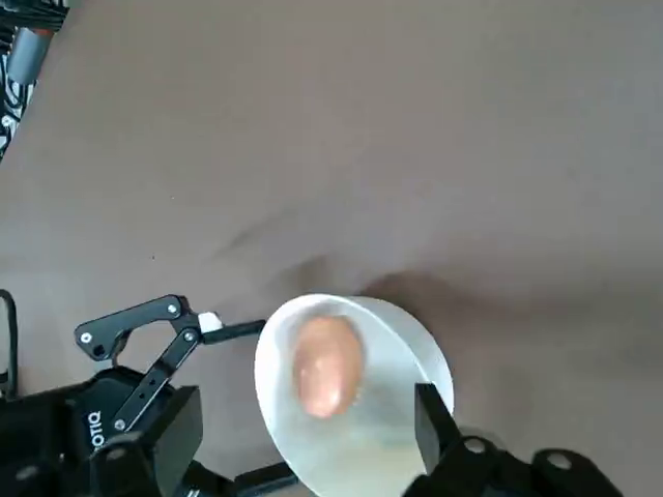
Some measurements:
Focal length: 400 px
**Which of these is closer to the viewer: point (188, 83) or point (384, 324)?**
Point (384, 324)

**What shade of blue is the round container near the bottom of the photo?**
It's white, not blue.

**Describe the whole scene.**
A smooth brownish-grey surface fills most of the view. Near the bottom, a brown egg sits in a white round container between black mechanical gripper parts. Some cables and a grey cylindrical object are visible in the top left corner.

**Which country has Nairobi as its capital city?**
Kenya

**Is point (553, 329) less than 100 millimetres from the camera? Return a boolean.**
False

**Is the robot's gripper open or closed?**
The gripper is open, with its black jaws apart.

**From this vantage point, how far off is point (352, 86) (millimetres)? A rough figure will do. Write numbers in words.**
Two hundred thirty-three millimetres

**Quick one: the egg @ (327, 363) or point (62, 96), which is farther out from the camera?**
Point (62, 96)

